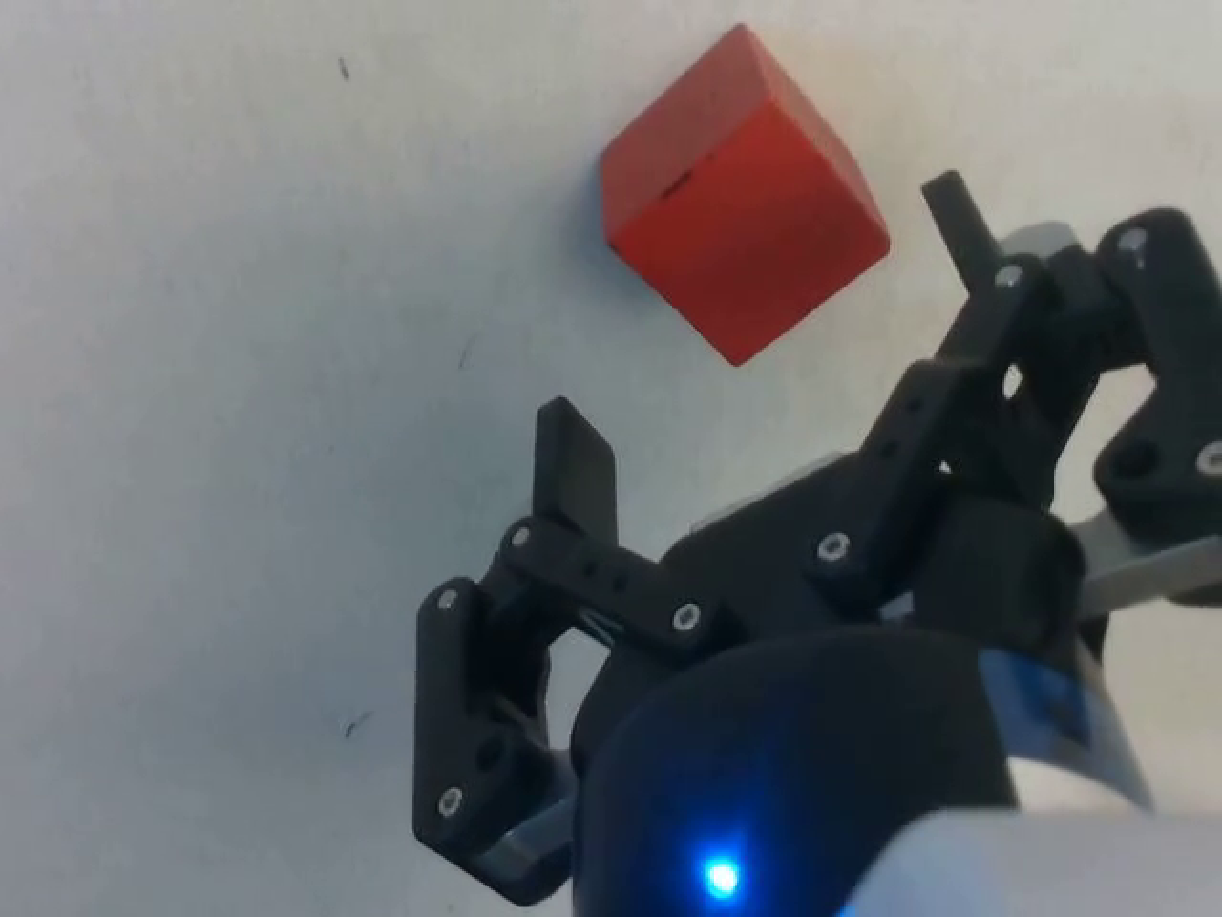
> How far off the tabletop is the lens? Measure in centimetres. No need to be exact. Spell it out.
twenty-nine centimetres
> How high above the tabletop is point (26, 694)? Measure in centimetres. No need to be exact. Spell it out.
zero centimetres
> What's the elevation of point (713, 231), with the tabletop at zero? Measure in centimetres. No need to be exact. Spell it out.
five centimetres
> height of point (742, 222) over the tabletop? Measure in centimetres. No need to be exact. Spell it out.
five centimetres
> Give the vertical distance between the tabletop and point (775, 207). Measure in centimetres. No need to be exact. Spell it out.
five centimetres
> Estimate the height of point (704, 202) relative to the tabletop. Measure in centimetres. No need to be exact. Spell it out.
five centimetres
